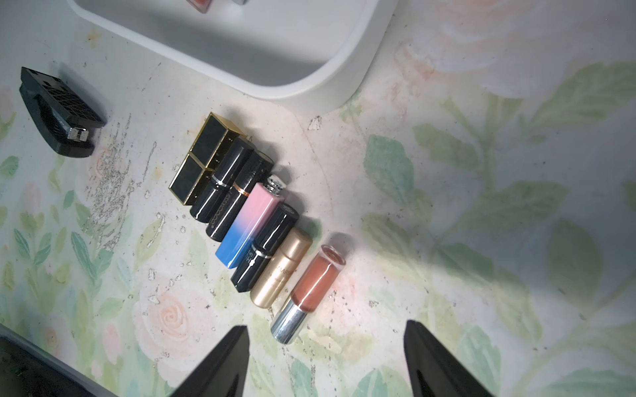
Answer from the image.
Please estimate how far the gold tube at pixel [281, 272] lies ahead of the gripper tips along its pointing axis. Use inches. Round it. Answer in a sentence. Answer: Along where the gripper points, the separation between its tips and the gold tube at pixel [281, 272] is 3 inches.
